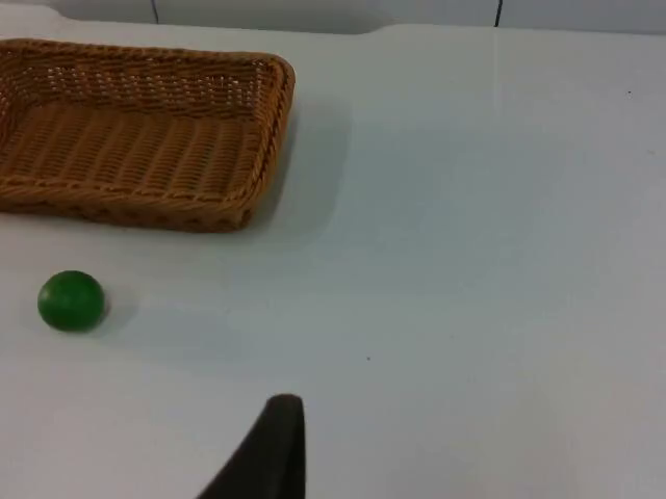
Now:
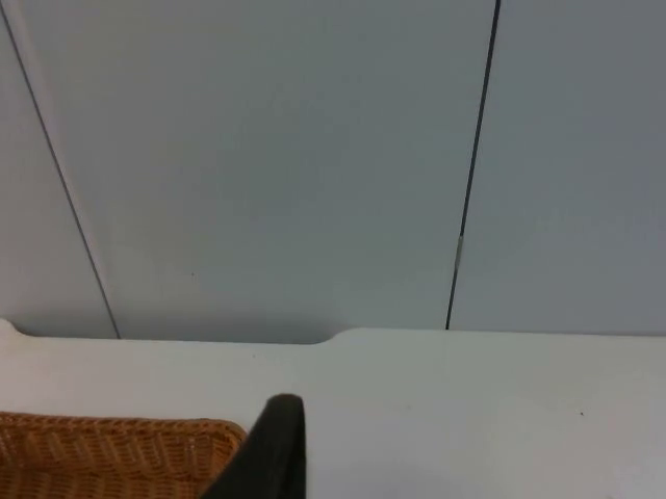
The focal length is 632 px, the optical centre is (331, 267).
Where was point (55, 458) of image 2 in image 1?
[103, 93]
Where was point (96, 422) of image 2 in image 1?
[142, 50]
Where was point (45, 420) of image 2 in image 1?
[93, 48]
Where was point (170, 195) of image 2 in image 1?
out of view
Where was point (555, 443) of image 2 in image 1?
[599, 113]
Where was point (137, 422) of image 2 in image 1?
[183, 52]
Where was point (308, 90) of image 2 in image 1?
out of view
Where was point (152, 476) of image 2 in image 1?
[197, 115]
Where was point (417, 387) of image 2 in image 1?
[462, 70]
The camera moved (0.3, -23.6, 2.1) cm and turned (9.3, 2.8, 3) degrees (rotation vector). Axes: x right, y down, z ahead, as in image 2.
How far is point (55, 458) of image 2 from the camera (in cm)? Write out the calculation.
In image 1: (103, 93)
Lens distortion: small
With the camera's turn undone = (103, 93) rotated by (-9.3, -2.8, -3) degrees = (69, 210)
Disparity in y = 210 − 458 = -248 px
Pixels from centre = 210 − 267 = -57 px
Depth = (focal length × move down − pixels from centre × move ahead) ÷ disparity = (632 × (-23.6) − (-57) × 2.1) ÷ (-248) = (-14915.2 − (-119.7)) ÷ (-248) = -14795.5 ÷ (-248) = 59.7 cm
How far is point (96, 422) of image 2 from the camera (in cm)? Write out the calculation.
In image 1: (142, 50)
Lens distortion: small
With the camera's turn undone = (142, 50) rotated by (-9.3, -2.8, -3) degrees = (108, 168)
Disparity in y = 168 − 422 = -254 px
Pixels from centre = 168 − 267 = -99 px
Depth = (focal length × move down − pixels from centre × move ahead) ÷ disparity = (632 × (-23.6) − (-99) × 2.1) ÷ (-254) = (-14915.2 − (-207.9)) ÷ (-254) = -14707.3 ÷ (-254) = 57.9 cm
